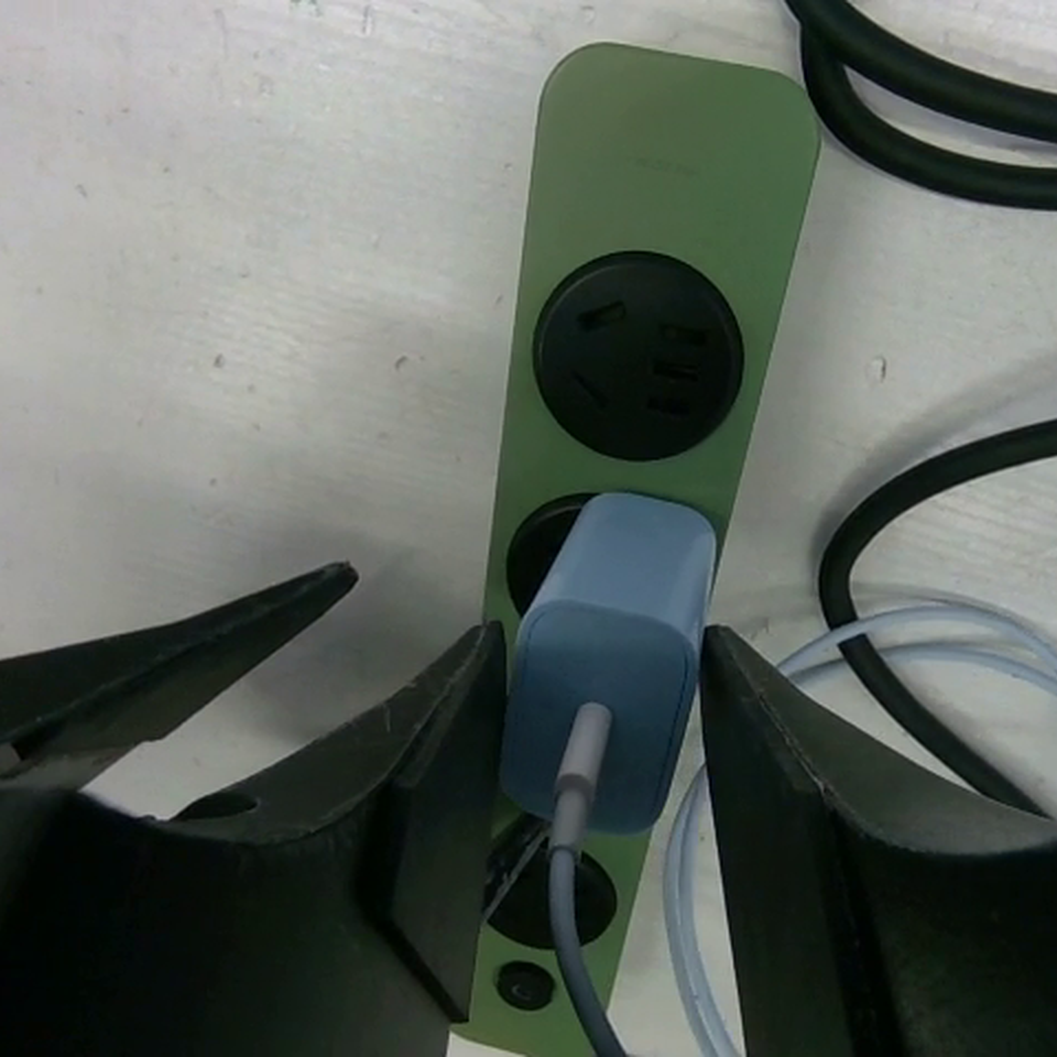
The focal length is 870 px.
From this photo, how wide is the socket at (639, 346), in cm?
3.6 centimetres
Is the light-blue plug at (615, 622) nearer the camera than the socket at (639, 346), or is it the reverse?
the light-blue plug
